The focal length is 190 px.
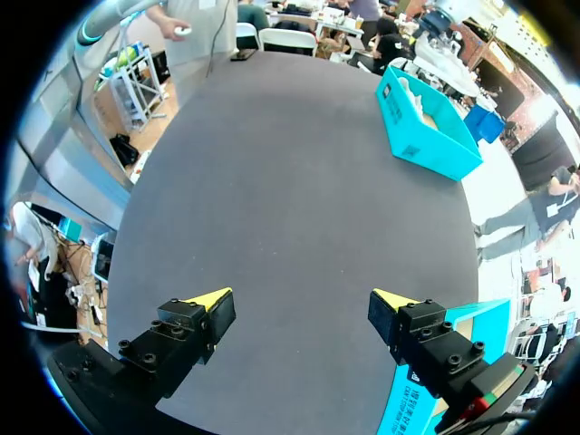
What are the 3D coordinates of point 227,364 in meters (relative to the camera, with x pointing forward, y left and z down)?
(0.246, 0.131, 0.248)

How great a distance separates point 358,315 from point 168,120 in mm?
2094

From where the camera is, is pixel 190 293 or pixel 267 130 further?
pixel 267 130

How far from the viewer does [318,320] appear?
0.985 feet

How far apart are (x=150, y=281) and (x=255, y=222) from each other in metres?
0.245

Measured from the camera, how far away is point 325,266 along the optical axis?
335mm

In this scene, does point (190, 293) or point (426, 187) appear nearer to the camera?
point (190, 293)

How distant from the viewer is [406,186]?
1.426ft

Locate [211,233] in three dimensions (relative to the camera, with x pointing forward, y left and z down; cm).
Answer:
(32.3, 16.7, 1.9)

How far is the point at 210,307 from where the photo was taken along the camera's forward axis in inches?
3.20

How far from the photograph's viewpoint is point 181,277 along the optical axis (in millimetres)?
285

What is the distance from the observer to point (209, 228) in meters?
0.325

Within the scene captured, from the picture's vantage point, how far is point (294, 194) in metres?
0.375

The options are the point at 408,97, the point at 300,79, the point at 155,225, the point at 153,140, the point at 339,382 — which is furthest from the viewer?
the point at 153,140

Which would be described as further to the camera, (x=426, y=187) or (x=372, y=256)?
(x=426, y=187)

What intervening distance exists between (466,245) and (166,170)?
32.69 inches

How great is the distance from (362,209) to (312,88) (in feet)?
1.496

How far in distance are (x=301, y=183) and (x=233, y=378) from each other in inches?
15.91

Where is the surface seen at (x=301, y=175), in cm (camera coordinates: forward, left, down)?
(39.2, 0.3, -10.0)

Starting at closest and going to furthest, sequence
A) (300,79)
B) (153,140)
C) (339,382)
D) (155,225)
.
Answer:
1. (339,382)
2. (155,225)
3. (300,79)
4. (153,140)

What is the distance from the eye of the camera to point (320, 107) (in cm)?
48.9

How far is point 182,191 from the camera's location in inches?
13.35

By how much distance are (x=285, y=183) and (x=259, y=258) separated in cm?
15.9
